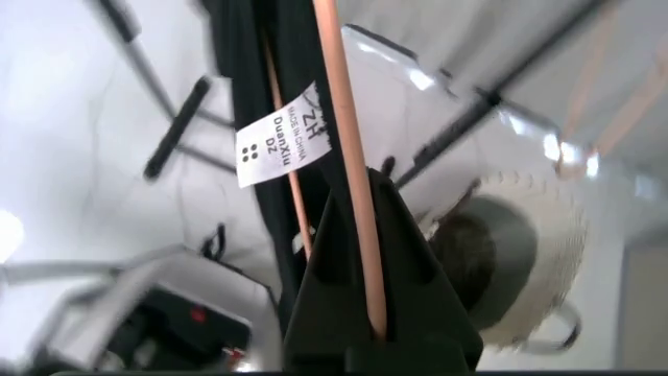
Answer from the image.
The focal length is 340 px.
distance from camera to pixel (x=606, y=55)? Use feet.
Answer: 3.3 feet.
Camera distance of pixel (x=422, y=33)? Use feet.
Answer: 4.1 feet.
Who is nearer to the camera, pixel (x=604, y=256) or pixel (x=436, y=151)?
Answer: Pixel (x=436, y=151).
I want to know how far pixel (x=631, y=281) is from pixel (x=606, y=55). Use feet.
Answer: 2.7 feet.
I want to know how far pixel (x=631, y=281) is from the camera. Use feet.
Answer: 4.0 feet.
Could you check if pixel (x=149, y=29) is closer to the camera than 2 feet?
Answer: Nope.
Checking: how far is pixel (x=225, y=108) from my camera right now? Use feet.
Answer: 3.9 feet.
